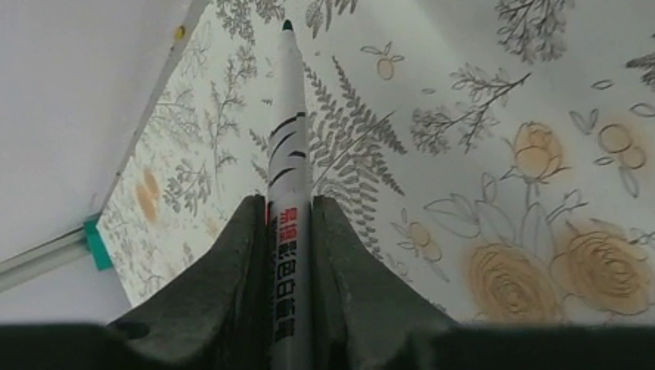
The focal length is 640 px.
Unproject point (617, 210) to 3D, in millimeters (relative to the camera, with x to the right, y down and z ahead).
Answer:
(78, 7, 178)

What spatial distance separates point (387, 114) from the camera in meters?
0.24

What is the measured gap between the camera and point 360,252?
0.11 metres

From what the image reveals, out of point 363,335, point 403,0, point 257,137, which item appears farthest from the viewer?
point 257,137

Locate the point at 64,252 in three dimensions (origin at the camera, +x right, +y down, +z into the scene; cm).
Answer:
(-33.7, 8.6, 80.5)

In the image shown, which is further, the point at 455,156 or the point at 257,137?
the point at 257,137

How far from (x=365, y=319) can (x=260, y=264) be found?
0.03 m

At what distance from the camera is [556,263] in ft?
0.66

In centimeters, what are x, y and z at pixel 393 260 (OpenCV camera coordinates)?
(2.7, 3.1, 27.5)

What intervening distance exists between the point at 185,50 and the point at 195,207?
122mm

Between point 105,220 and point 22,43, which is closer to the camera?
point 22,43

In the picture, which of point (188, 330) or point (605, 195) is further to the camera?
point (605, 195)

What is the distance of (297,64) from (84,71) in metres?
0.25

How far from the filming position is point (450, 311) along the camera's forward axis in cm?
25.6

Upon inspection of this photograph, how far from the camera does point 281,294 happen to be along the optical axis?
0.12 metres

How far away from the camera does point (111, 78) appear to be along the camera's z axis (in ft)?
1.31

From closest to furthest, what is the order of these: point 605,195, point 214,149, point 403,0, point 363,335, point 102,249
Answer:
point 363,335 < point 605,195 < point 403,0 < point 214,149 < point 102,249

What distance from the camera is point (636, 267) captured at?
181 mm

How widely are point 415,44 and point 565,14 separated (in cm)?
5.9

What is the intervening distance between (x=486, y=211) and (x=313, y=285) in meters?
0.12

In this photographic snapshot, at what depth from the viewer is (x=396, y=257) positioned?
271 millimetres

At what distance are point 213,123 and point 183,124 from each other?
0.151ft

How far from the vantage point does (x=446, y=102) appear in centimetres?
21.4
